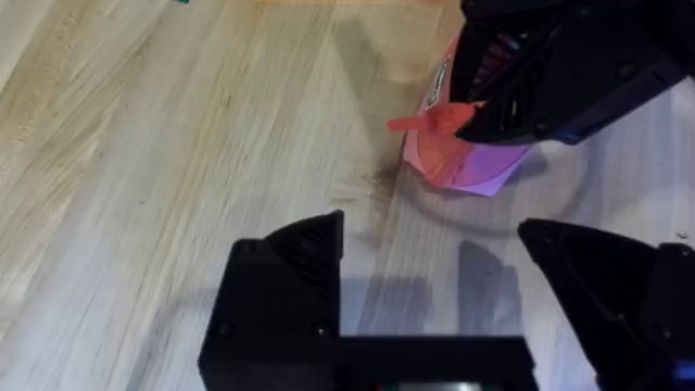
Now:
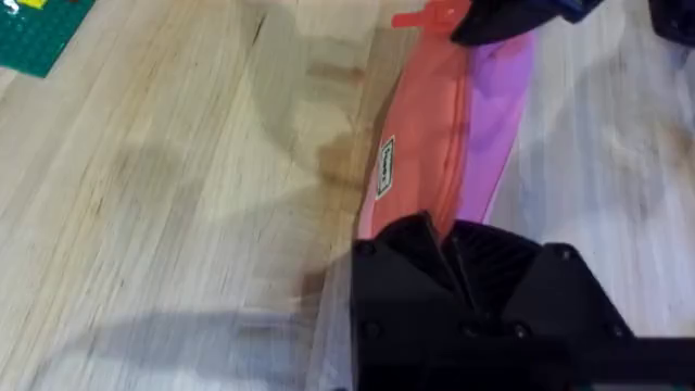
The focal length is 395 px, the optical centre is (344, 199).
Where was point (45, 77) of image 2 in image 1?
[187, 2]
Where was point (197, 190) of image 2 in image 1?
[299, 92]
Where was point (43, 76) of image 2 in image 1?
[186, 2]
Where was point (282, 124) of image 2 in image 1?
[369, 41]
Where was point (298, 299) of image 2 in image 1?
[376, 181]
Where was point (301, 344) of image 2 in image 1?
[378, 214]
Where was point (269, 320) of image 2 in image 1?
[354, 194]
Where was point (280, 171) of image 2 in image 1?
[366, 79]
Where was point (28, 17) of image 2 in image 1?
out of view
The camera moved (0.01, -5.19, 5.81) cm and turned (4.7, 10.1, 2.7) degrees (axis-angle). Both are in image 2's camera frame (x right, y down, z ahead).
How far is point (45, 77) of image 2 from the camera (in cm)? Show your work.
Match in image 1: (187, 2)
Lens distortion: small
Without the rotation = (187, 2) rotated by (-4.7, -10.1, -2.7) degrees = (98, 35)
Disparity in x = 98 - 45 = 53 px
Pixels from centre = 98 - 344 = -246 px
Depth = (focal length * move right - pixels from centre * move ahead) / disparity = (395 * 0.01 - (-246) * 5.81) / 53 = (3.95 - (-1429.26)) / 53 = 1433.21 / 53 = 27.0 cm
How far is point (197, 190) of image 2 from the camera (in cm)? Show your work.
Match in image 1: (299, 92)
Lens distortion: small
Without the rotation = (299, 92) rotated by (-4.7, -10.1, -2.7) degrees = (223, 127)
Disparity in y = 127 - 190 = -63 px
Pixels from centre = 127 - 199 = -72 px
Depth = (focal length * move down - pixels from centre * move ahead) / disparity = (395 * (-5.19) - (-72) * 5.81) / (-63) = (-2050.05 - (-418.32)) / (-63) = -1631.73 / (-63) = 25.9 cm
